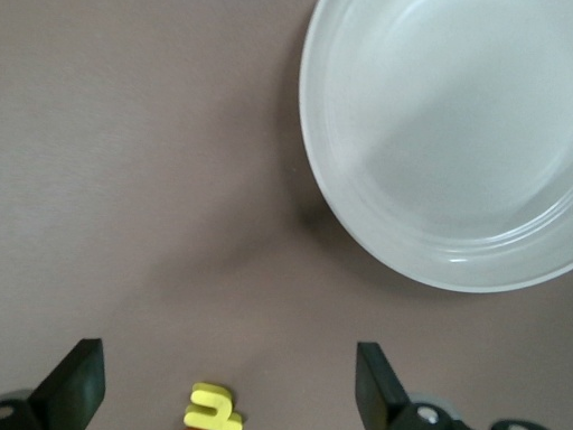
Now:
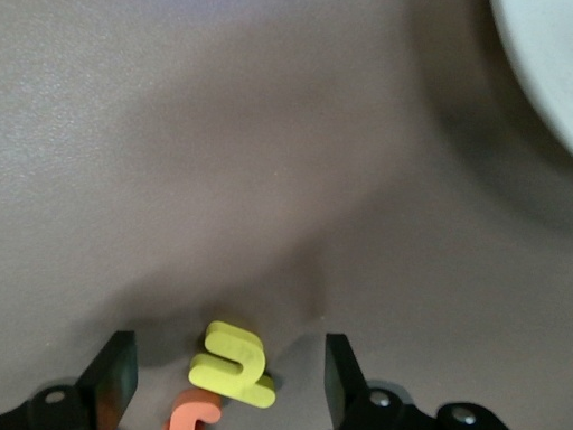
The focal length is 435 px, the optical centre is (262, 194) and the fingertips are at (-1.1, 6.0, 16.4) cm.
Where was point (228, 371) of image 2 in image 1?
[208, 414]
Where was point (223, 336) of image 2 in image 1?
[202, 392]
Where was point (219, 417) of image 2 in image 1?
out of view
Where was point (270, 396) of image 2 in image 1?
[238, 427]
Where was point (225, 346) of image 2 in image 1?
[204, 398]
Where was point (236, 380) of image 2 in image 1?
[214, 419]
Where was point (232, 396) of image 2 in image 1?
out of view
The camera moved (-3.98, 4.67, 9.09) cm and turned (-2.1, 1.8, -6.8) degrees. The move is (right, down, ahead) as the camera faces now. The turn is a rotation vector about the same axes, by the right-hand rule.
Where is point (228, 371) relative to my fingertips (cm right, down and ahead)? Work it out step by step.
Same point in image 1: (208, 414)
Lens distortion: small
With the camera's turn undone = (208, 414) rotated by (2.1, -1.8, 6.8) degrees = (171, 387)
Parallax in x = 171 - 228 = -57 px
Pixels from centre = 171 - 262 = -91 px
Depth = (focal length · move right - pixels from centre · move ahead) / parallax = (435 · (-3.98) - (-91) · 9.09) / (-57) = (-1731.3 - (-827.19)) / (-57) = -904.11 / (-57) = 15.9 cm
Right of the camera = (x - centre x) · depth / focal length = (228 - 262) · 15.9 / 435 = -1.2 cm
Down from the camera = (y - centre y) · depth / focal length = (371 - 194) · 15.9 / 435 = 6.5 cm
From the fingertips = (right, down, depth) - fingertips = (-1.2, 6.5, 15.9) - (-1.1, 6.0, 16.4) = (-0.1, 0.5, -0.5) cm
If I closed now, would that point be between the fingertips? yes
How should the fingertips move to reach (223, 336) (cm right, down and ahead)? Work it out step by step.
Same point in image 1: (202, 392)
Lens distortion: small
With the camera's turn undone = (202, 392) rotated by (2.1, -1.8, 6.8) degrees = (167, 365)
Parallax in x = 167 - 223 = -56 px
Pixels from centre = 167 - 262 = -95 px
Depth = (focal length · move right - pixels from centre · move ahead) / parallax = (435 · (-3.98) - (-95) · 9.09) / (-56) = (-1731.3 - (-863.55)) / (-56) = -867.75 / (-56) = 15.5 cm
Right of the camera = (x - centre x) · depth / focal length = (223 - 262) · 15.5 / 435 = -1.4 cm
Down from the camera = (y - centre y) · depth / focal length = (336 - 194) · 15.5 / 435 = 5.1 cm
From the fingertips = (right, down, depth) - fingertips = (-1.4, 5.1, 15.5) - (-1.1, 6.0, 16.4) = (-0.3, -0.9, -0.9) cm
If I closed now, would that point be between the fingertips? yes
